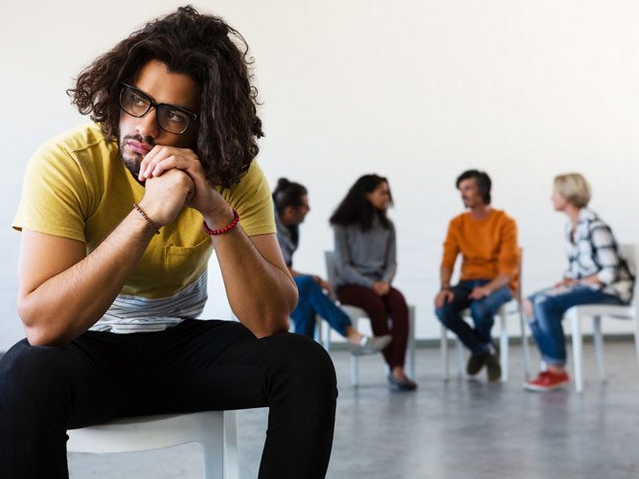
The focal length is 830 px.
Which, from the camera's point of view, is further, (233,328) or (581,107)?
(581,107)

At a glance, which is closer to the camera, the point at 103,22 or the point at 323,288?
the point at 323,288

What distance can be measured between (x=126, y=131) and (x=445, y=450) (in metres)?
1.84

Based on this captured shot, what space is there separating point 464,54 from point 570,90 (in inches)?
34.9

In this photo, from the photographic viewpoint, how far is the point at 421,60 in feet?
20.5

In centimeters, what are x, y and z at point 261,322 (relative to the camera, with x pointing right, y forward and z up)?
(-10, 147, -15)

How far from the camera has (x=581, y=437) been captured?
3.04 m

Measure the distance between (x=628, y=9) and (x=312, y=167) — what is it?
2803 mm

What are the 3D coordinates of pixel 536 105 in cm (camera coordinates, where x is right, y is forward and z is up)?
(166, 640, 102)

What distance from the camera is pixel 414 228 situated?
6.23 metres

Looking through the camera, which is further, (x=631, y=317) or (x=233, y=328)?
(x=631, y=317)

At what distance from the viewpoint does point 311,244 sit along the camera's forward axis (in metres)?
6.11

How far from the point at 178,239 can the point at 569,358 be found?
462 cm

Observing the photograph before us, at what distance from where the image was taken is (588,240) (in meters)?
4.27

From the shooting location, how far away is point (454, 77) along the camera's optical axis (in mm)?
6296

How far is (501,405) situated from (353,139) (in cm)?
288

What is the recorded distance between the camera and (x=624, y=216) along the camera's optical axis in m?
6.56

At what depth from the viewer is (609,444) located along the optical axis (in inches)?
114

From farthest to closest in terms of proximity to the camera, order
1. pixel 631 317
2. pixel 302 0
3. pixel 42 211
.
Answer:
pixel 302 0 → pixel 631 317 → pixel 42 211

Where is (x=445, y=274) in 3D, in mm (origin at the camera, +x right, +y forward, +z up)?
(754, 4974, -208)

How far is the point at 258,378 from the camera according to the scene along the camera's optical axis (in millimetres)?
1346

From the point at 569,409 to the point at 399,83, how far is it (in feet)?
10.7

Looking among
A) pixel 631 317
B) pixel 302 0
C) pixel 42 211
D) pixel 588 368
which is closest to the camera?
pixel 42 211
